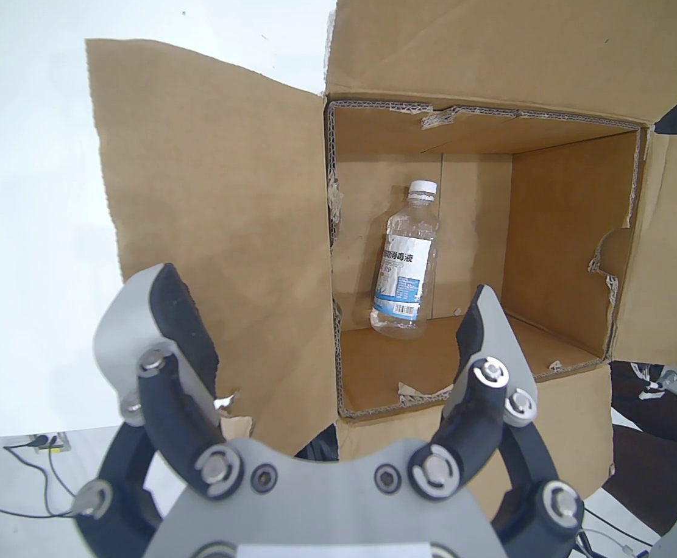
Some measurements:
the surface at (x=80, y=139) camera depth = 267 millimetres
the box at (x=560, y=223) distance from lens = 336 millimetres
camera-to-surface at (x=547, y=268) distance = 357 millimetres
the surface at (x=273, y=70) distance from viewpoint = 298 millimetres
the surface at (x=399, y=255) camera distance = 322 millimetres
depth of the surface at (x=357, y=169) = 338 millimetres
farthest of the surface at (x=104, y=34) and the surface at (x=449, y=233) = The surface at (x=449, y=233)
